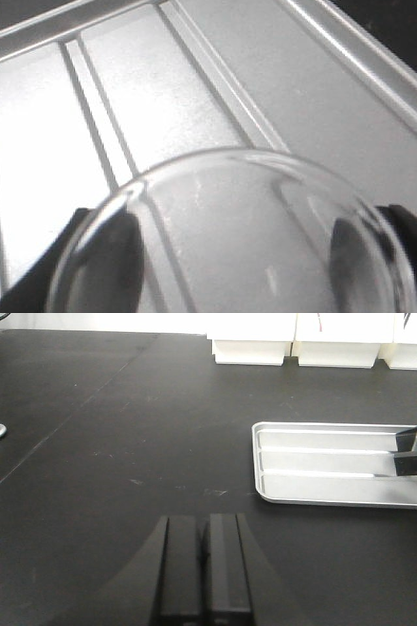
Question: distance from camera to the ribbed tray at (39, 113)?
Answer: 20.3 cm

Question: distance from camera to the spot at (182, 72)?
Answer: 19.9 cm

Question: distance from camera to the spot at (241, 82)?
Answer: 18.7 cm

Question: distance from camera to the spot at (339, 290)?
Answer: 11.2 cm

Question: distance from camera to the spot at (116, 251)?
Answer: 10.7 cm

